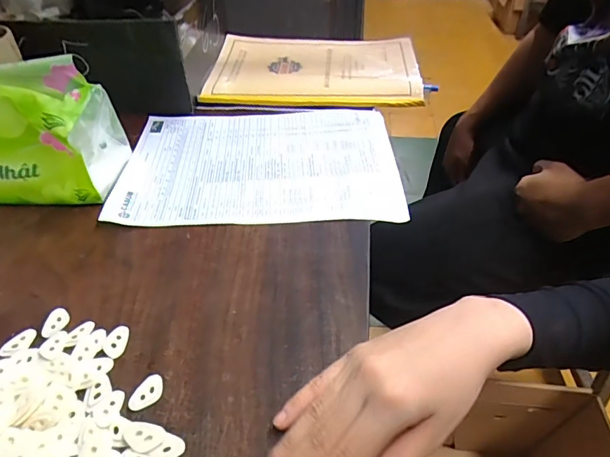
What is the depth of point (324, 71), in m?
0.663
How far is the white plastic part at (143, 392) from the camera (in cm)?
30.2
